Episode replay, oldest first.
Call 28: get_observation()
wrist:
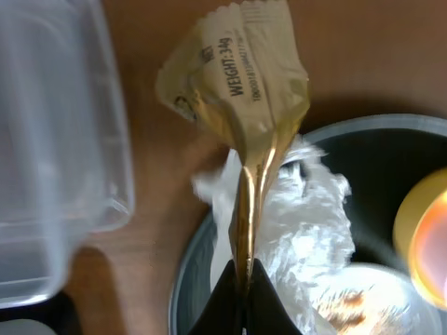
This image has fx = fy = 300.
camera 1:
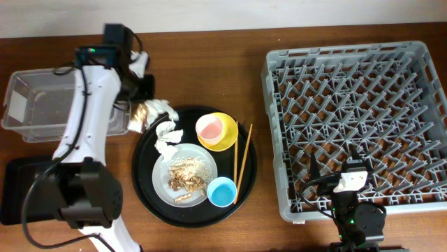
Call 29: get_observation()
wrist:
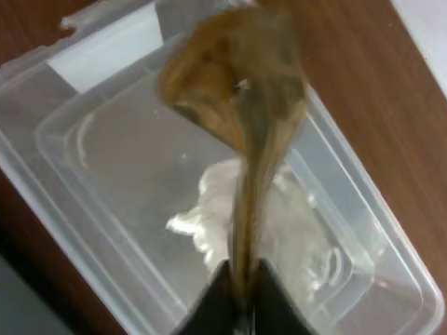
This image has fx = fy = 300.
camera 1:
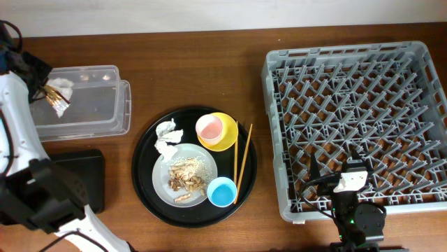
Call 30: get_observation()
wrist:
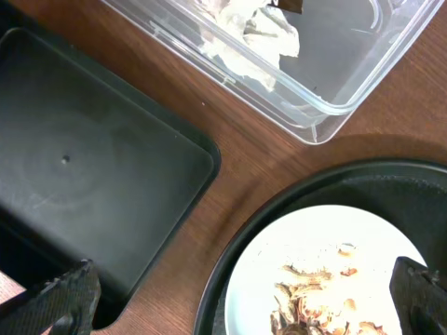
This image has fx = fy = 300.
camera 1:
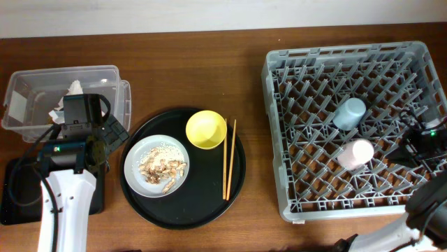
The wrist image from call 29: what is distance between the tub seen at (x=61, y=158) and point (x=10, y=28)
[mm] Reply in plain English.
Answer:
In the real scene, the tub seen at (x=61, y=158) and point (x=10, y=28) are separated by 124 mm, point to point.
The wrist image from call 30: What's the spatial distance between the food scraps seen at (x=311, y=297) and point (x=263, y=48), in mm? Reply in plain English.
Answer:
The direct distance between the food scraps seen at (x=311, y=297) and point (x=263, y=48) works out to 238 mm.
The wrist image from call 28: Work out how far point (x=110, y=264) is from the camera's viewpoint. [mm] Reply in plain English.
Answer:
The range from the camera to point (x=110, y=264) is 273 mm.
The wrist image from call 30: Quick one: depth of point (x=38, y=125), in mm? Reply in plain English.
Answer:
Looking through the camera, point (x=38, y=125) is about 312 mm away.
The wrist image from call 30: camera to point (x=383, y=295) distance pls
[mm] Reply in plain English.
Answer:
From the lens, point (x=383, y=295) is about 263 mm away.
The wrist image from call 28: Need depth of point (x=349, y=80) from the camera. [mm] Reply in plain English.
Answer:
The camera is separated from point (x=349, y=80) by 240 mm.
